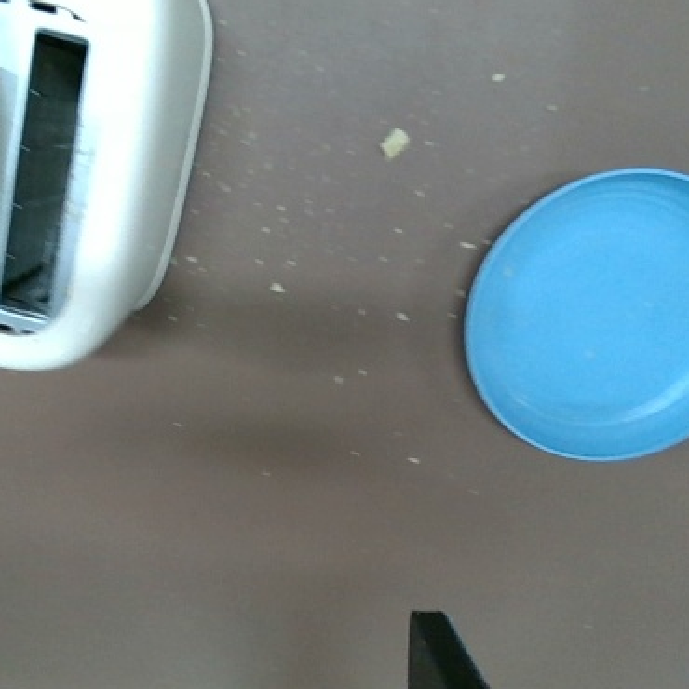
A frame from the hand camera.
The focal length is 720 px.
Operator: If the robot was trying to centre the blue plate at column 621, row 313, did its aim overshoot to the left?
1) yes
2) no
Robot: 1) yes
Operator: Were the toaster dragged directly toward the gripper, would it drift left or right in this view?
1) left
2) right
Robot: 2) right
